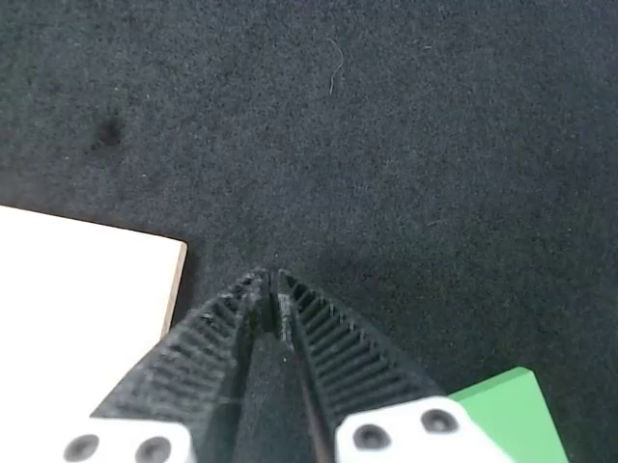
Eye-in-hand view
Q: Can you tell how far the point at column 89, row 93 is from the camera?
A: around 15.6 centimeters
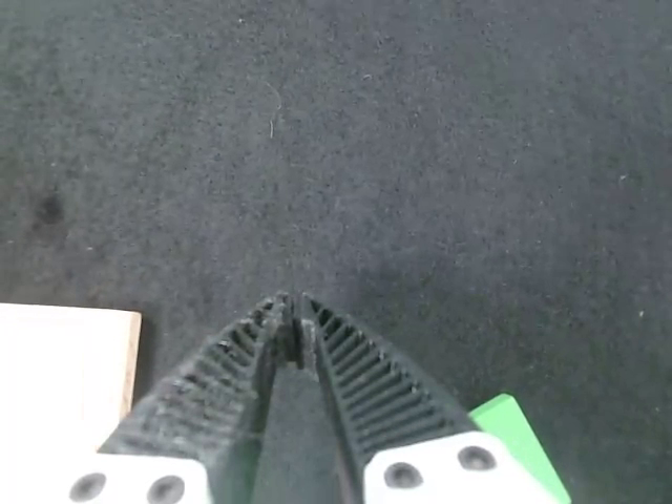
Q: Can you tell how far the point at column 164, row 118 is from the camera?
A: around 17.1 centimeters
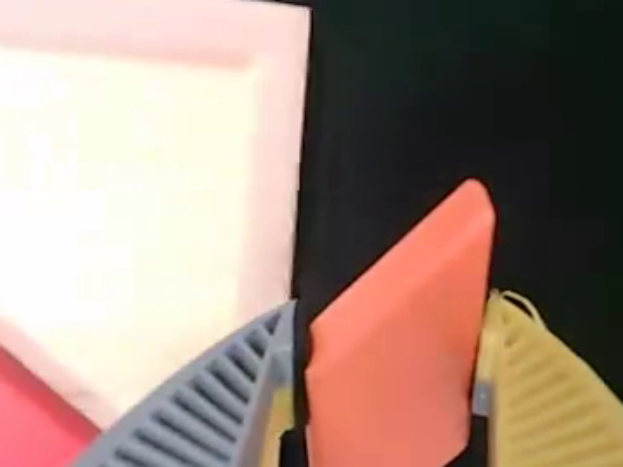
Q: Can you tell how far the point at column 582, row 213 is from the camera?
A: around 16.3 centimeters
